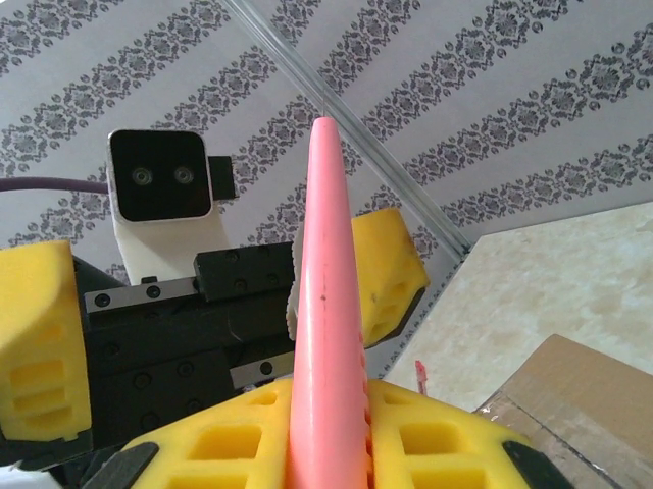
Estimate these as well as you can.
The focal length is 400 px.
1. Checking: how far is pixel (620,424) from my camera right now (m)?
The range from the camera to pixel (620,424) is 0.237 metres.
2. Checking: how far is pixel (411,248) from my camera right now (m)?
The range from the camera to pixel (411,248) is 0.140 metres.
3. Checking: how far is pixel (352,194) from my camera right now (m)?
The range from the camera to pixel (352,194) is 0.891 metres.
